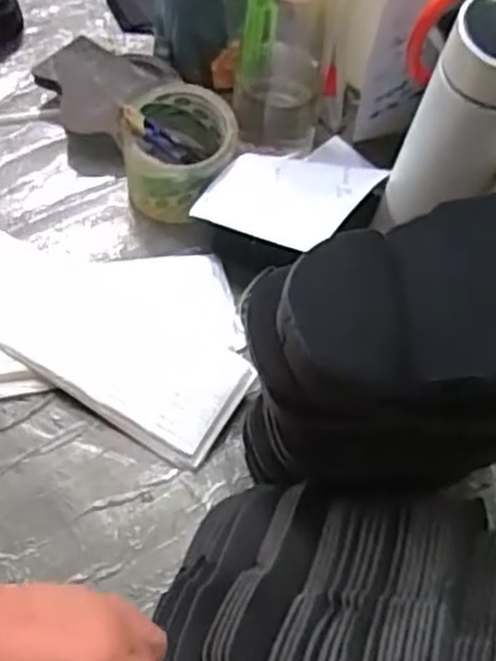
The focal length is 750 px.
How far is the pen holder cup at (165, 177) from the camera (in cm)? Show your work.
Endpoints: (178, 82), (178, 224)
Actual size: about 11.7 cm
Apparent size = 224 - 82 = 142 px
Distance from the camera = focal length * actual size / apparent size = 750 * 11.7 / 142 = 61.8 cm
